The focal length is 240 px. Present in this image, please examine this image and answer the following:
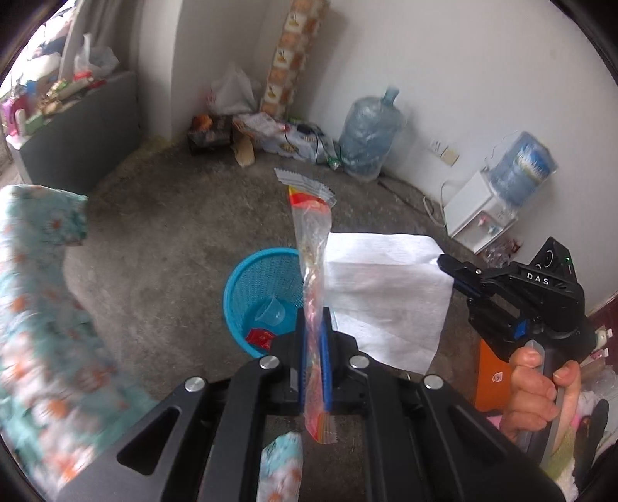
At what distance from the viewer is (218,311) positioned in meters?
0.615

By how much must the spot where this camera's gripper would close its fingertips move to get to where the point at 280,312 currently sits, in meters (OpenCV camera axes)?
(-0.079, 0.107, 0.502)

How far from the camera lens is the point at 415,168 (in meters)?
1.208

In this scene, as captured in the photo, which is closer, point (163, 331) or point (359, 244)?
point (359, 244)

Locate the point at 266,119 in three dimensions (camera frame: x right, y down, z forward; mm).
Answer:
(-205, -667, 980)

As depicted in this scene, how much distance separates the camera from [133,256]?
59.9 centimetres

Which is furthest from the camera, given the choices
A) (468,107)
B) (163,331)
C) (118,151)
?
(468,107)

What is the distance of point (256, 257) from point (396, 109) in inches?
36.38

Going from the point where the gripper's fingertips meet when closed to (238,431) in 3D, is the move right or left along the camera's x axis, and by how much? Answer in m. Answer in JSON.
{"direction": "left", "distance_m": 0.017}

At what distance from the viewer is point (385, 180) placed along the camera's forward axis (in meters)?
1.207

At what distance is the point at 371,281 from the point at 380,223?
2.791 ft

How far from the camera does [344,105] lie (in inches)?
42.20

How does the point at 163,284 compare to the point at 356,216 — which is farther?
the point at 356,216

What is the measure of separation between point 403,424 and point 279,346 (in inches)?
2.24

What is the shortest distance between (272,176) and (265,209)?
0.195m

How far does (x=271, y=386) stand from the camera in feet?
0.231

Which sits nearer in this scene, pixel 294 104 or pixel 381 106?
pixel 381 106

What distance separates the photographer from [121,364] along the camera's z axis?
0.439 m

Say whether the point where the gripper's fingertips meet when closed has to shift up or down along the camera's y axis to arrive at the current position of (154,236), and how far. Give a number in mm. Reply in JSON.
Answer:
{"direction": "up", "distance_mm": 111}

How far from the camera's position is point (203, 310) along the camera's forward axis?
60.2 centimetres

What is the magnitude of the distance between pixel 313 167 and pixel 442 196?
827 millimetres

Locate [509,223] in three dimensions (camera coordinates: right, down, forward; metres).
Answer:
(1.067, -0.193, 0.924)

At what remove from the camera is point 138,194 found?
0.706 metres

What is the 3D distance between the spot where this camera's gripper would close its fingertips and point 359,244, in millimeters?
116

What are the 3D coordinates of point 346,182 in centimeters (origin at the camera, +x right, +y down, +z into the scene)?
(17.7, -36.8, 108.0)

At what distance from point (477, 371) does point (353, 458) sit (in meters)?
0.678

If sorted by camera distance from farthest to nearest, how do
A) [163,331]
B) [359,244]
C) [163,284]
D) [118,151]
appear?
[118,151]
[163,284]
[163,331]
[359,244]
